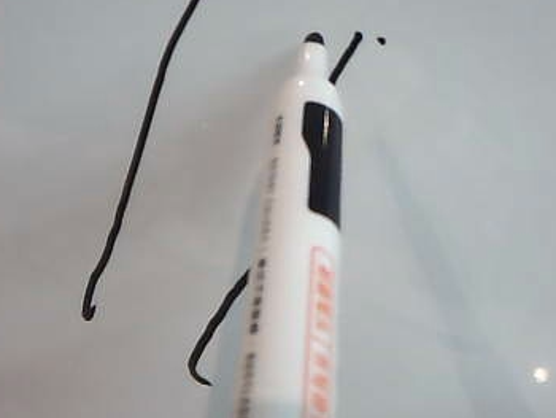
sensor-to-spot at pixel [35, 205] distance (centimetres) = 22
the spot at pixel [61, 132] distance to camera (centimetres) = 21
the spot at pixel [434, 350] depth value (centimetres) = 19
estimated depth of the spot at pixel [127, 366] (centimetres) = 23
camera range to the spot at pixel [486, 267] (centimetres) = 18
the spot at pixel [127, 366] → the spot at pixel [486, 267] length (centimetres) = 12
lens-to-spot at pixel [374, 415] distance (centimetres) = 20
